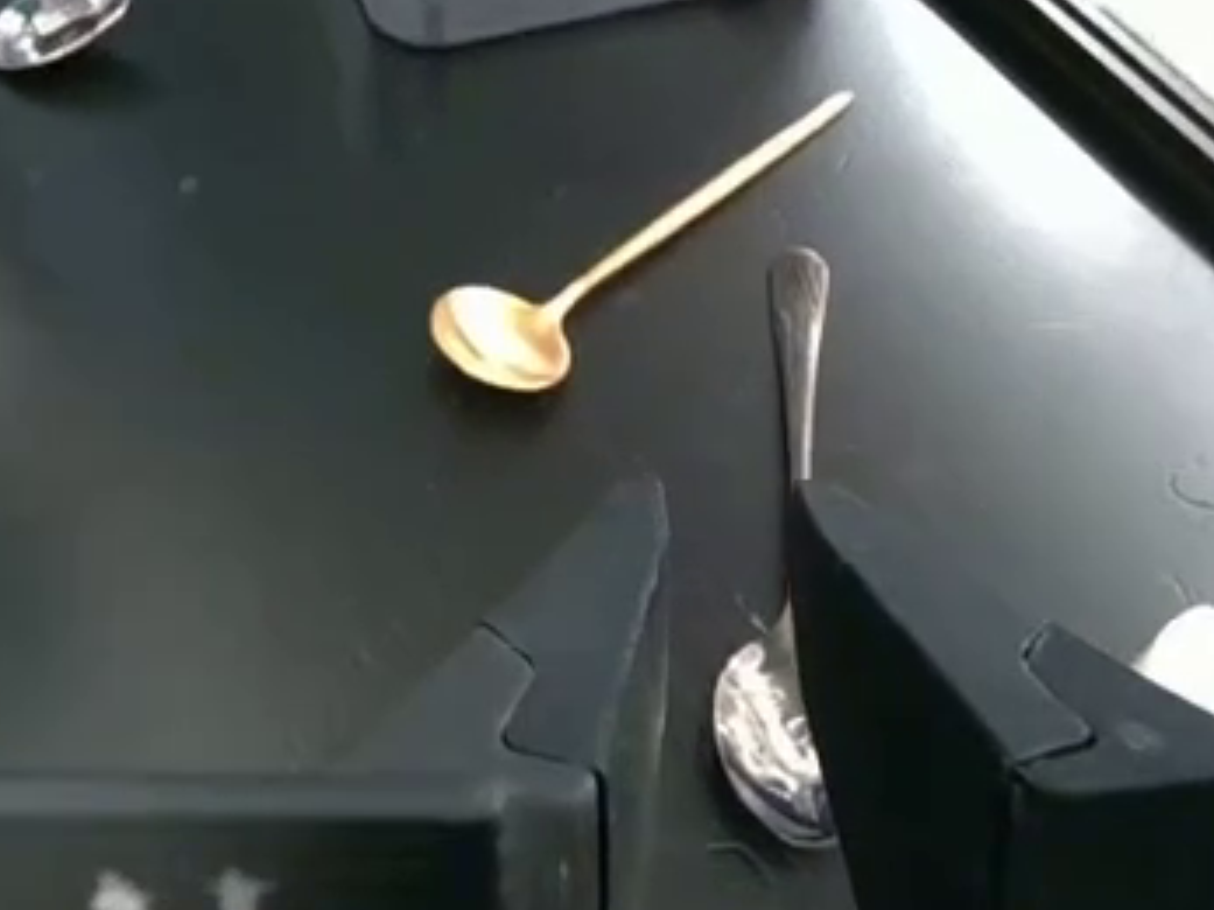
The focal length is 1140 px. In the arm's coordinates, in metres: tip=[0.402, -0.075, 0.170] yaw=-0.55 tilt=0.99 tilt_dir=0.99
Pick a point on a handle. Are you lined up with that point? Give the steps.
Handle: pixel (746, 166)
Spot straight below the gripper: (652, 890)
Offset right in the picture ≈ 0.030 m
Offset up in the picture ≈ 0.211 m
Picture right, in the arm's axes = (cos(yaw), sin(yaw)) = (cos(-0.55), sin(-0.55)) = (0.853, -0.523)
Picture up, in the arm's axes = (-sin(yaw), cos(yaw)) = (0.523, 0.853)
Move = offset right × picture right + offset up × picture up = 0.030 × (0.853, -0.523) + 0.211 × (0.523, 0.853) = (0.136, 0.164) m
New position = tip + move = (0.402, -0.075) + (0.136, 0.164) = (0.538, 0.089) m
Distance to move = √(0.136² + 0.164²) = 0.213 m
Lined up (within 0.02 m)? 0.213 ≥ 0.02, so no
